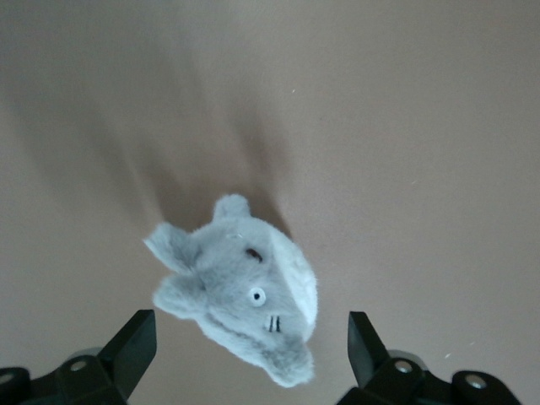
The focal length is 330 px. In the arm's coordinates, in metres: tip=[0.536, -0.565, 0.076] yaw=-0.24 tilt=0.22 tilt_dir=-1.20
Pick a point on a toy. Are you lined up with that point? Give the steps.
Toy: at (240, 286)
Going straight down, the gripper lands at: (251, 320)
Error right in the picture ~ -0.004 m
Error up in the picture ~ 0.017 m
Picture right, in the arm's axes = (cos(yaw), sin(yaw)) = (cos(-0.24), sin(-0.24)) = (0.971, -0.238)
Picture up, in the arm's axes = (-sin(yaw), cos(yaw)) = (0.238, 0.971)
Move = error right * picture right + error up * picture up = -0.004 * (0.971, -0.238) + 0.017 * (0.238, 0.971) = (0.000, 0.017) m
Target = tip + move = (0.536, -0.565) + (0.000, 0.017) = (0.536, -0.548) m
Length of the move = sqrt(0.000**2 + 0.017**2) = 0.017 m
Lined up (within 0.02 m)? 0.017 < 0.02, so yes
